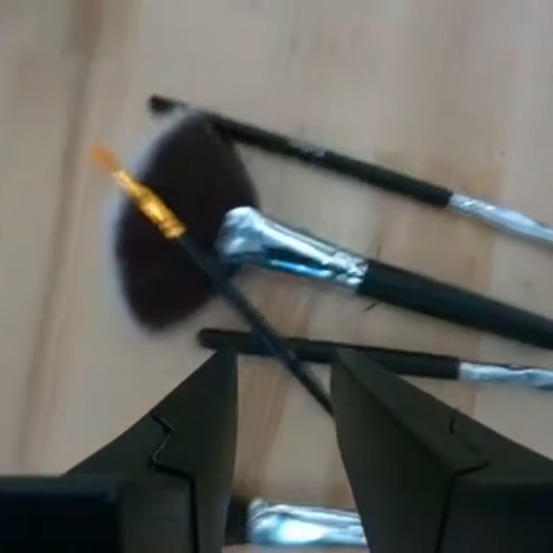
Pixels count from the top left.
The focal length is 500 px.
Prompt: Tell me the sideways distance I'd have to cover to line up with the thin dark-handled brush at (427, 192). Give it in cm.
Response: right: 5.0 centimetres

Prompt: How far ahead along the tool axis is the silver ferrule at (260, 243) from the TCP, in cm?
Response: 5.3 centimetres

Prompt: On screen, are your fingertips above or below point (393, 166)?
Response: below

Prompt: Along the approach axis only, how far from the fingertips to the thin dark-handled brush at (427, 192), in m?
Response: 0.067 metres

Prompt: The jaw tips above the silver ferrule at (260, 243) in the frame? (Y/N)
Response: N

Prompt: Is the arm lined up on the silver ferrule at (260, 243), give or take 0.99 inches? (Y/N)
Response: Y

